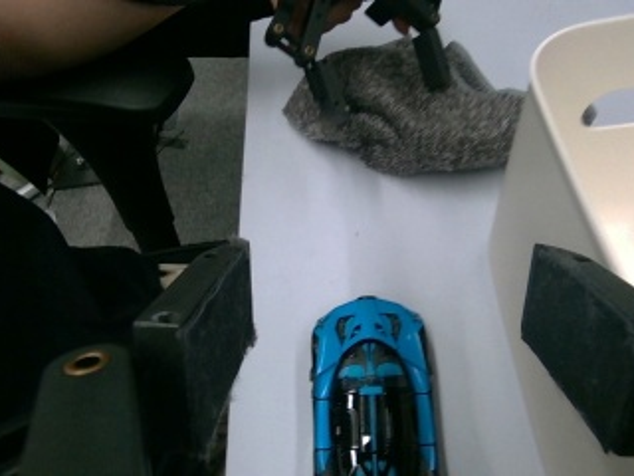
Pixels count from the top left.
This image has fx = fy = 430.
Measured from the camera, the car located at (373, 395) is 22.0 cm away.
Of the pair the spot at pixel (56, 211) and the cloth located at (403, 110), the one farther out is the spot at pixel (56, 211).
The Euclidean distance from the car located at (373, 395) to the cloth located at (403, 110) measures 19.3 cm.
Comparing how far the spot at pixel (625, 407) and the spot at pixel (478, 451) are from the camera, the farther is the spot at pixel (478, 451).
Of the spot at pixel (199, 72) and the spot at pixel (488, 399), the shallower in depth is the spot at pixel (488, 399).
